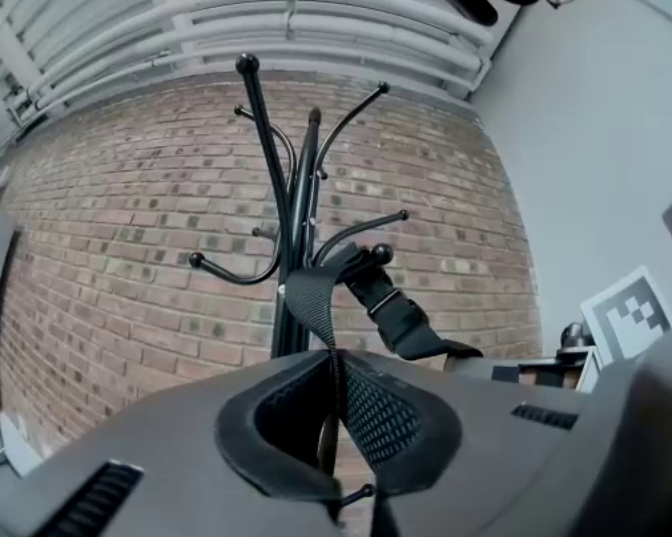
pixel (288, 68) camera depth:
79 cm.
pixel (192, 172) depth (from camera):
56 cm.
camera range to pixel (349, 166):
65 cm.
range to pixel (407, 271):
58 cm.
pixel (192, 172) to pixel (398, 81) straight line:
122 cm.
